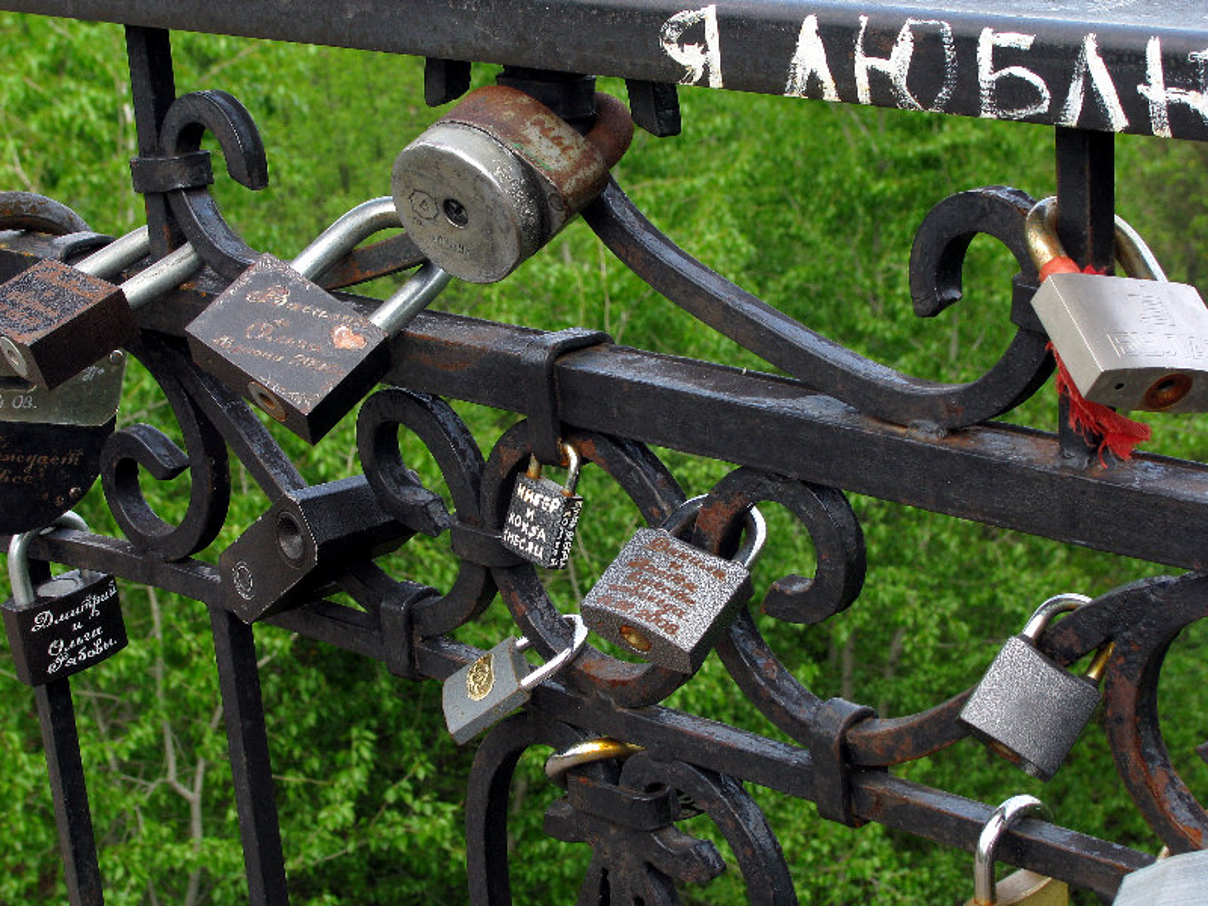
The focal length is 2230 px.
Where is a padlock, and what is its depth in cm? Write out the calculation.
Location: (307, 328)
Endpoints: (228, 385), (431, 265)
Span in pixels = √((431 − 228)² + (385 − 265)²) = 236 px
Actual span ≈ 9.8 cm
Depth = focal length × actual span ÷ span in pixels = 2230 × 9.8 ÷ 236 = 92.6 cm
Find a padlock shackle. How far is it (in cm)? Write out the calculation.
Location: (1054, 248)
Endpoints: (1024, 225), (1164, 272)
Span in pixels = √((1164 − 1024)² + (272 − 225)²) = 148 px
Actual span ≈ 5.1 cm
Depth = focal length × actual span ÷ span in pixels = 2230 × 5.1 ÷ 148 = 76.8 cm
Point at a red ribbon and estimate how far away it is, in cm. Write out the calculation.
Location: (1084, 408)
Endpoints: (1047, 265), (1119, 458)
Span in pixels = √((1119 − 1047)² + (458 − 265)²) = 206 px
Actual span ≈ 7.2 cm
Depth = focal length × actual span ÷ span in pixels = 2230 × 7.2 ÷ 206 = 77.9 cm
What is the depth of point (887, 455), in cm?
82.3
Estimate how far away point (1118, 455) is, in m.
0.78
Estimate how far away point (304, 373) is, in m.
0.91
